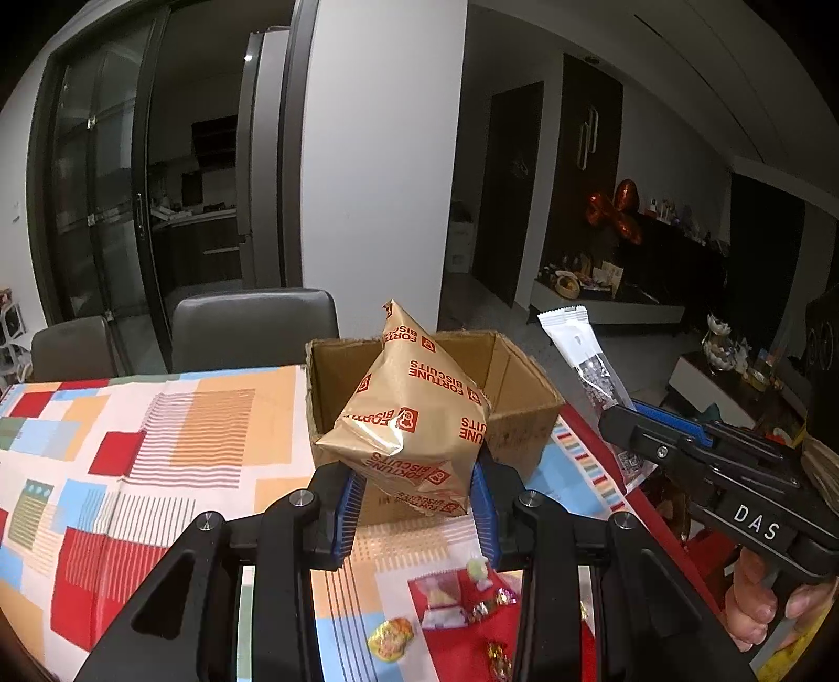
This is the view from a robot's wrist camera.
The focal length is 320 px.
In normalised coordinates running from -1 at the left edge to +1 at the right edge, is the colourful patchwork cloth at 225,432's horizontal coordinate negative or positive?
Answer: Negative.
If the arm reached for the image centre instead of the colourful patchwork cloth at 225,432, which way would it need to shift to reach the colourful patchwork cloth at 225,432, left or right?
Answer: Left.
